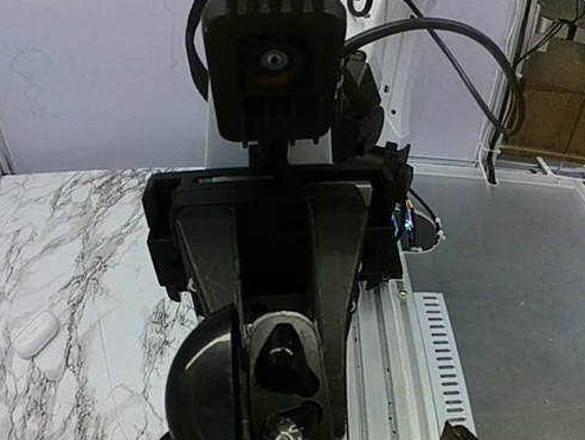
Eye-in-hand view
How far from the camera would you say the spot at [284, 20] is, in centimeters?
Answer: 8.7 centimeters
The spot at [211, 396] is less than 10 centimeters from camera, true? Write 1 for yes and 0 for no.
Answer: 1
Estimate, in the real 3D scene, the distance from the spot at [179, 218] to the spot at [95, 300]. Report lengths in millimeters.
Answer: 400 millimeters
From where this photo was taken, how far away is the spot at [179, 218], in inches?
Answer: 5.3 inches
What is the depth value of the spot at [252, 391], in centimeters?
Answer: 8.9 centimeters
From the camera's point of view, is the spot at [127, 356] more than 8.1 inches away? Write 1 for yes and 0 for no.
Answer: 1
